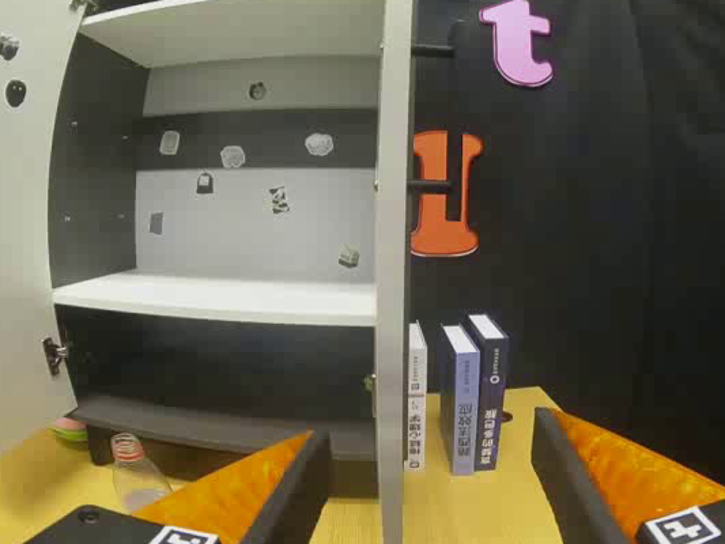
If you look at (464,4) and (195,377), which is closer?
(195,377)

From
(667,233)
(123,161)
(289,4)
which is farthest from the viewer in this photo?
(667,233)

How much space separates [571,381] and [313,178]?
785 mm

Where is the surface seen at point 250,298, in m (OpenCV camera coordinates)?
(-0.139, 0.038, 0.525)

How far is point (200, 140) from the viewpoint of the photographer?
0.713 meters

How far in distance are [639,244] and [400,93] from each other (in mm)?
928

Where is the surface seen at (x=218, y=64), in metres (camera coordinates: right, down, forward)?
(-0.283, -0.428, 0.693)

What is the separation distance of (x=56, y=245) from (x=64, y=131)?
17.7 centimetres

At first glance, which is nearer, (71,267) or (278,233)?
(71,267)

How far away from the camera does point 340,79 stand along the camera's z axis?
2.283ft

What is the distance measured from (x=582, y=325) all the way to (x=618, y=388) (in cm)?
23.0

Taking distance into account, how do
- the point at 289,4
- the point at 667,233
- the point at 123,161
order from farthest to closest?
the point at 667,233 → the point at 123,161 → the point at 289,4

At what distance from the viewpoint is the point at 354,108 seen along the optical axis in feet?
2.305

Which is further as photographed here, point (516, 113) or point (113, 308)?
point (516, 113)

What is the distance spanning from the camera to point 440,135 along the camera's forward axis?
2.851ft

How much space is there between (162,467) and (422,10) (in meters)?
1.195

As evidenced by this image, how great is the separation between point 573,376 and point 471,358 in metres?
0.529

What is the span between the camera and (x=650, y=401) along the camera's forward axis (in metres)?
0.865

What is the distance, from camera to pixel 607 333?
905 millimetres

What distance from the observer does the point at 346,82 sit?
696mm

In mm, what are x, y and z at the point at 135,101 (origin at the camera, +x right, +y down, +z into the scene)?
(-430, -340, 662)

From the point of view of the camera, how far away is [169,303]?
467 mm

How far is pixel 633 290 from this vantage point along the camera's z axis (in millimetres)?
888
